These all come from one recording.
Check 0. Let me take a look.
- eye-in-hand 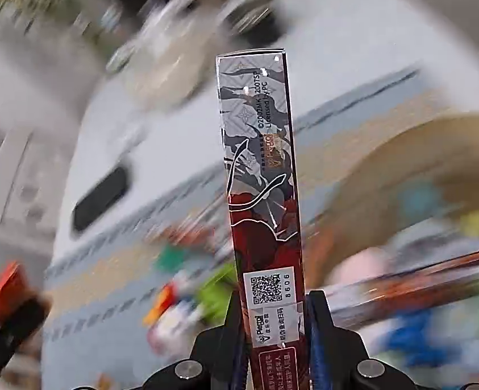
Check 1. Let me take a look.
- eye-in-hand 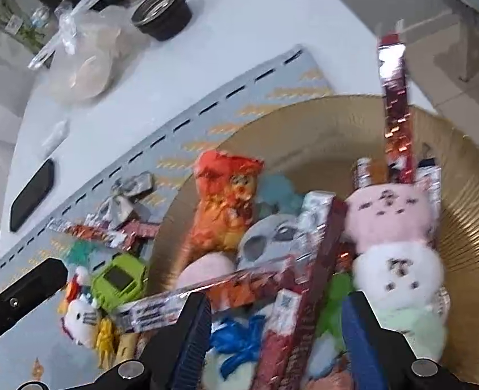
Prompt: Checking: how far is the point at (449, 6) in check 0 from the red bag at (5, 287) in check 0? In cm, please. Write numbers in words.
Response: One hundred thirty-two centimetres.

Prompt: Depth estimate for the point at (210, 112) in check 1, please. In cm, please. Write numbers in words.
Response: Forty-one centimetres.

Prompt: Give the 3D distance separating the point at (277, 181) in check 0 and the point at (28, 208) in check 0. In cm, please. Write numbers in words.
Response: Eighty centimetres.

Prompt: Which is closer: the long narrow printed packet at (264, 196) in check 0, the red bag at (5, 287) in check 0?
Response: The long narrow printed packet.

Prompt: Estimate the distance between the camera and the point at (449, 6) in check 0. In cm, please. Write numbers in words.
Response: Ninety-one centimetres.

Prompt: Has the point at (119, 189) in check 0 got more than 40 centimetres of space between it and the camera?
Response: Yes.

